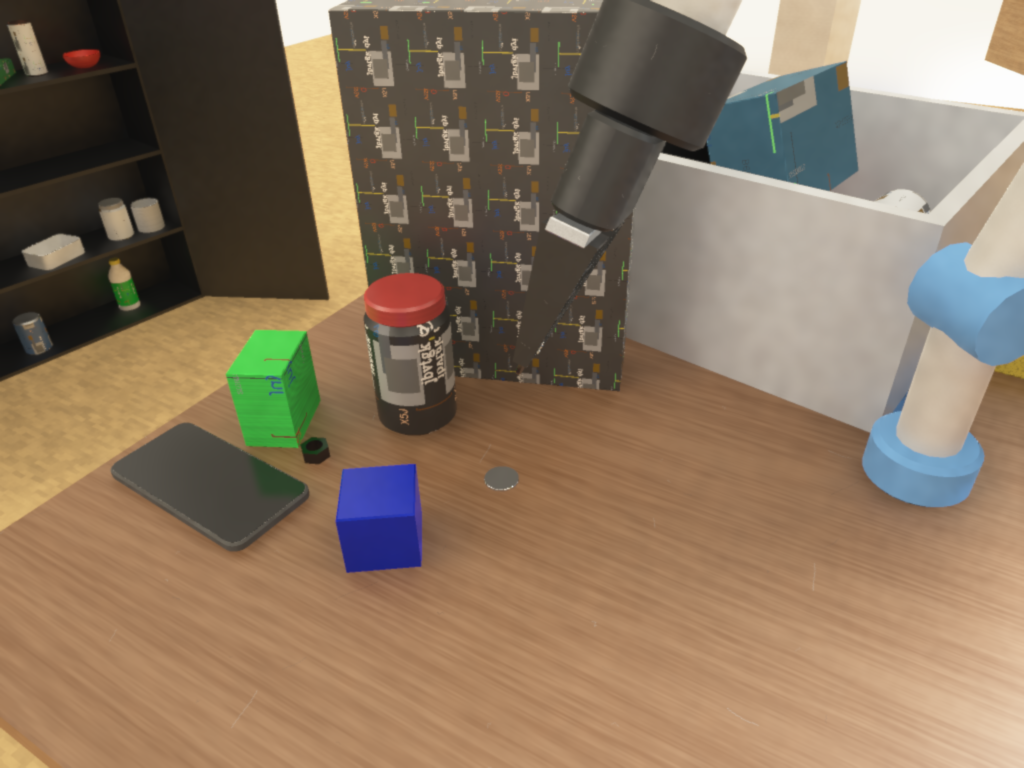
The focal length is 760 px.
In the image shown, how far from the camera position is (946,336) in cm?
46.6

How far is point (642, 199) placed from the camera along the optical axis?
62.4 cm

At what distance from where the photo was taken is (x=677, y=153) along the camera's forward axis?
74.9cm

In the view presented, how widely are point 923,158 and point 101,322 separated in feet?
8.045

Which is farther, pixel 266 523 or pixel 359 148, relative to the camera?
pixel 359 148

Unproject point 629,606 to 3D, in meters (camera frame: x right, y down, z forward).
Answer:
(0.070, 0.133, 0.456)

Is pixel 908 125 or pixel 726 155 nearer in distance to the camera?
pixel 726 155

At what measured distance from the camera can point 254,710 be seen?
0.406 meters

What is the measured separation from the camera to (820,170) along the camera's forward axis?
2.116ft

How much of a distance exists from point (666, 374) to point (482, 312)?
0.552ft

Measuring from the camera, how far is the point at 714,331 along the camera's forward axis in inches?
25.05

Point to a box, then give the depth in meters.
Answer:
(476, 170), 0.547 meters

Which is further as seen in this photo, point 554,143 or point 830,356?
point 830,356

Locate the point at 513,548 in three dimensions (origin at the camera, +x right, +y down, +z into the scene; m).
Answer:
(0.001, 0.107, 0.495)

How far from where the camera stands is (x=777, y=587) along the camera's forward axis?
0.465 m

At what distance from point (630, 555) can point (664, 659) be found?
0.253 ft

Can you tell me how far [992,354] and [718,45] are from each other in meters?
0.273

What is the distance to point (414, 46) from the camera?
1.661 feet
